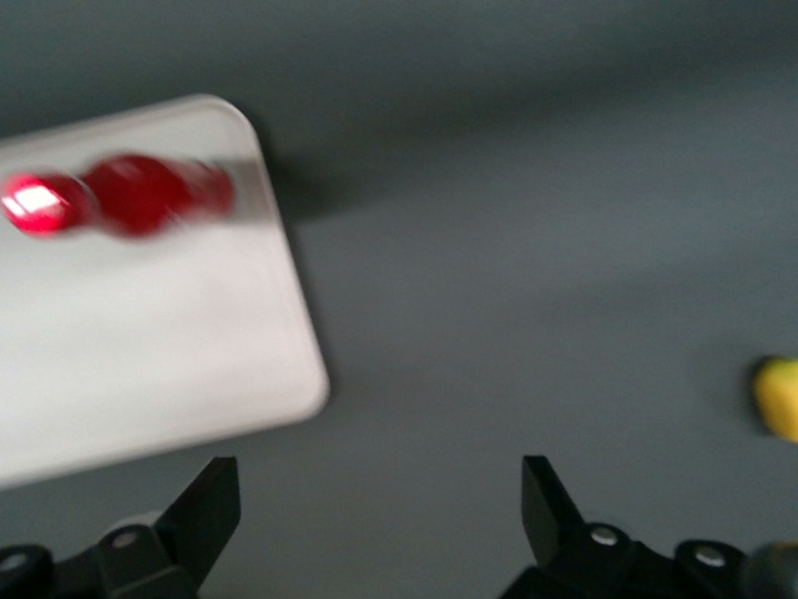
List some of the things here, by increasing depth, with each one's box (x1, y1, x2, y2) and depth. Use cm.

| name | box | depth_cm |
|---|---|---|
| red bottle | [0, 155, 234, 237] | 23.8 |
| white tray | [0, 96, 328, 487] | 40.1 |

